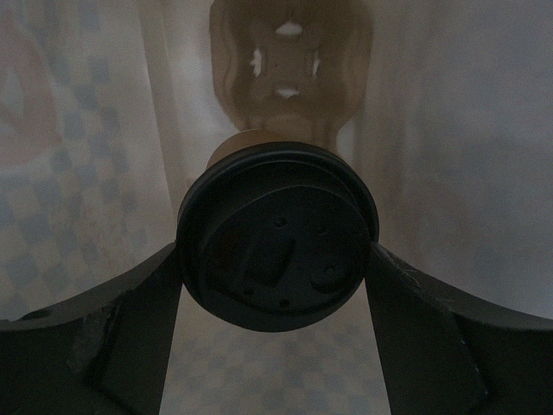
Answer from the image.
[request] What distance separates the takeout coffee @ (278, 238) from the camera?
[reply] 12.7 centimeters
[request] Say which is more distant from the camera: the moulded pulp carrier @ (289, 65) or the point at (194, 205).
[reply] the moulded pulp carrier @ (289, 65)
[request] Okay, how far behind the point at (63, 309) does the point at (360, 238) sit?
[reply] 5.5 centimeters
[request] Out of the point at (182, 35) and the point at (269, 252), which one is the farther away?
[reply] the point at (182, 35)
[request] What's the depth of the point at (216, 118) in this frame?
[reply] 27.7 centimeters
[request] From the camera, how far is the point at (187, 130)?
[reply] 27.4 centimeters
